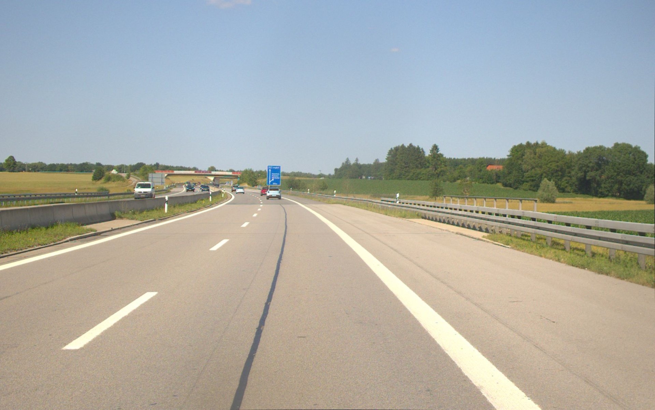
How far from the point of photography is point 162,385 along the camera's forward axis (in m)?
9.06

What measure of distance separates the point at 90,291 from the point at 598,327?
25.7ft

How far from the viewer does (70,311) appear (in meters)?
14.5

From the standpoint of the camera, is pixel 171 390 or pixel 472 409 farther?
pixel 171 390

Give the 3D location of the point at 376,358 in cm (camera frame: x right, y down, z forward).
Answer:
(45, 138, 1032)

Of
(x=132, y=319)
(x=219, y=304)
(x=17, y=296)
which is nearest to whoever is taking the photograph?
(x=132, y=319)

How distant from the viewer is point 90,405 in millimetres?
8246

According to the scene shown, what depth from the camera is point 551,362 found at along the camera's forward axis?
10.3 metres

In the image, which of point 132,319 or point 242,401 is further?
point 132,319

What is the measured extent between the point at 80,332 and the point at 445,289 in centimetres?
681

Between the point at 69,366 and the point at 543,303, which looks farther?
the point at 543,303

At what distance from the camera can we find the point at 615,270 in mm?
20739

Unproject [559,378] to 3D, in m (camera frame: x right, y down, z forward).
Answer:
(1.89, 1.42, 9.39)

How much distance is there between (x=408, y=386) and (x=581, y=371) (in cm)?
166

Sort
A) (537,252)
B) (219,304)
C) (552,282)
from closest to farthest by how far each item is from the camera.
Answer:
(219,304) < (552,282) < (537,252)

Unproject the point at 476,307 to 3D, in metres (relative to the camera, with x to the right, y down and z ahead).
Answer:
(1.94, 1.36, 14.97)

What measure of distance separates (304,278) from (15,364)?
959 centimetres

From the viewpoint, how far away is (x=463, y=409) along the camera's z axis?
318 inches

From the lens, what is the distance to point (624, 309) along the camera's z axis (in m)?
14.8

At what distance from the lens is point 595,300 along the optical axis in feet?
52.0

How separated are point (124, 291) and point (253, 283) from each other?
7.74 ft

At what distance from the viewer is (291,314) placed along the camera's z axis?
1419 centimetres

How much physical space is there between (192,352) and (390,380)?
7.74ft
